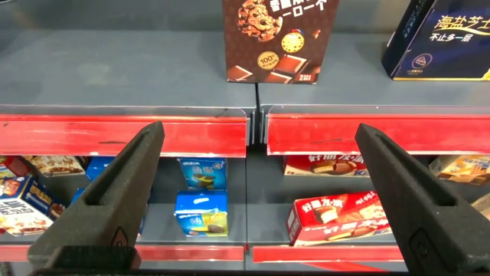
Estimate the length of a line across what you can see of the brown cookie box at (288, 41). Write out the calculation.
Real size ≈ 8.3 cm
Edges: (225, 41), (327, 41)
Size in pixels = 327 - 225 = 102 px
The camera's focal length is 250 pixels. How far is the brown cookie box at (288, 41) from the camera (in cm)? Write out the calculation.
Distance from the camera = focal length * real size / size in pixels = 250 * 8.3 / 102 = 20.3 cm
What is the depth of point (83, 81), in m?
0.252
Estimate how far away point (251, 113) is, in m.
0.219
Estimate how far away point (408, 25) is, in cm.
21.7
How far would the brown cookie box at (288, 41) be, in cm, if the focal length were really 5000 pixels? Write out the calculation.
Distance from the camera = focal length * real size / size in pixels = 5000 * 8.3 / 102 = 406.9 cm
